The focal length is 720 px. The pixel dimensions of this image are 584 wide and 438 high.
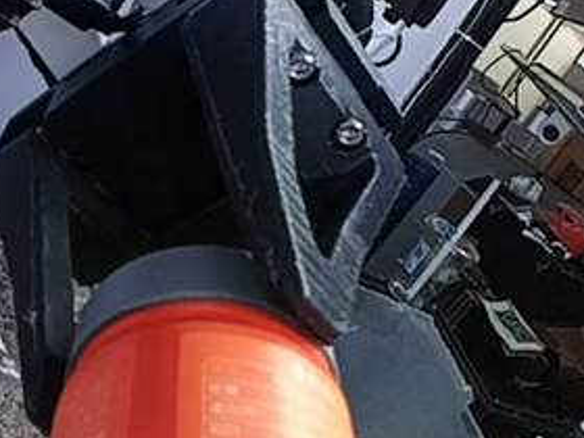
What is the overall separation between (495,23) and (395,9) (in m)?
0.34

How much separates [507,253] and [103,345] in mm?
3796

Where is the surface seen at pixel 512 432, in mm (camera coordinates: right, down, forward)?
(303, 283, 910)

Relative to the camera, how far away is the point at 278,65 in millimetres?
142

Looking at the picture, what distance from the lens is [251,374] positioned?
0.10m

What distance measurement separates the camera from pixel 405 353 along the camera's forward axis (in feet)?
3.00

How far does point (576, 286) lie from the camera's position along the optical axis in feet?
11.86

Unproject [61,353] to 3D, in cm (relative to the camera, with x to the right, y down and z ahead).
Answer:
(-4.7, 2.8, 13.8)

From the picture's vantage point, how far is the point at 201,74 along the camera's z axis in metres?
0.15

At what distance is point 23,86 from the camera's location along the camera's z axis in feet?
2.37

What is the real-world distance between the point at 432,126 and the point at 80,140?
2.370 feet

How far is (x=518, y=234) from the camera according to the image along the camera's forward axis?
12.177ft

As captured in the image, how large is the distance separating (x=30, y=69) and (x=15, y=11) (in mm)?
607

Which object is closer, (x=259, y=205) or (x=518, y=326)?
(x=259, y=205)

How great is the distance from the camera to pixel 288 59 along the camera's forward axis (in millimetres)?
148

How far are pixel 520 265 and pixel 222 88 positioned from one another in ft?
12.13

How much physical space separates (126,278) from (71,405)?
2.7 cm

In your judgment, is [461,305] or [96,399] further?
[461,305]

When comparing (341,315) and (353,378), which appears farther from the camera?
(353,378)

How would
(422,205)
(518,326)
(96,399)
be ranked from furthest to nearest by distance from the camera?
(518,326) > (422,205) > (96,399)

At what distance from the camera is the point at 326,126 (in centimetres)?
16.3

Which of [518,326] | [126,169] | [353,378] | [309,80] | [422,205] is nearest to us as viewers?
[309,80]

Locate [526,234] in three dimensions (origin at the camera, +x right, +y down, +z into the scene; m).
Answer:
(1.246, 0.079, 3.669)
